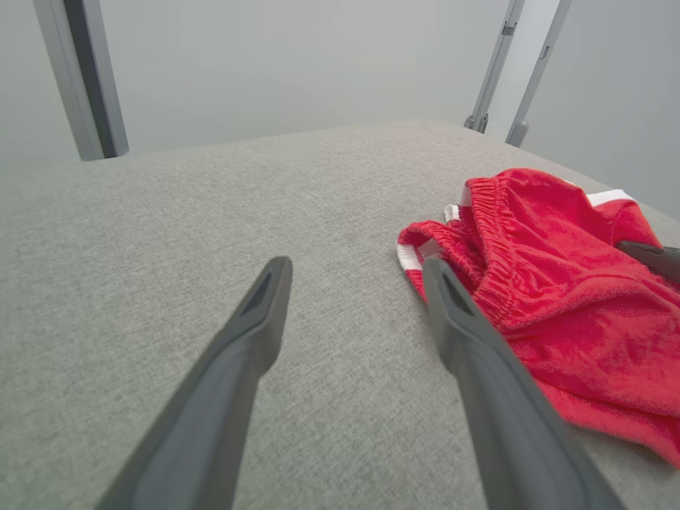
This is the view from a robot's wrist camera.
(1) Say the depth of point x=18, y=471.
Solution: The distance between the lens and point x=18, y=471 is 11.7 cm.
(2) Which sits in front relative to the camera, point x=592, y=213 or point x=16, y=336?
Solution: In this photo, of point x=592, y=213 and point x=16, y=336, the one closer to the camera is point x=16, y=336.
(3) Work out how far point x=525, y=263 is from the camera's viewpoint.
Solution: From the lens, point x=525, y=263 is about 17.1 cm away.
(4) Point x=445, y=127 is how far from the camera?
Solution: Looking through the camera, point x=445, y=127 is about 46.8 cm away.
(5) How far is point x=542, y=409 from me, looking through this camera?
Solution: In camera coordinates, point x=542, y=409 has a depth of 5.9 cm.
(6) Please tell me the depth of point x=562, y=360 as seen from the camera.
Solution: Point x=562, y=360 lies at roughly 14.8 cm from the camera.
